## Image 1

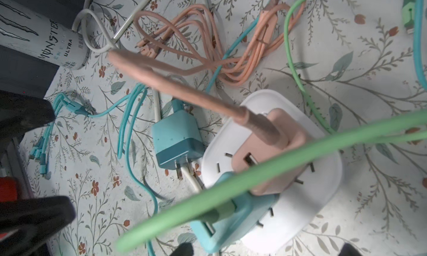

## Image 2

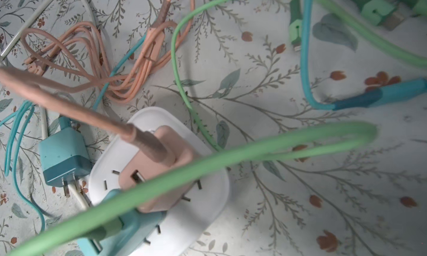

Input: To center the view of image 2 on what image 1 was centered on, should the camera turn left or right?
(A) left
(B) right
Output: A
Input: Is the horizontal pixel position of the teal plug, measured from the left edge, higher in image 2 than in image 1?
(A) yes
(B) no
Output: B
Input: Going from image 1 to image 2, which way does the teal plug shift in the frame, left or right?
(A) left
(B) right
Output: A
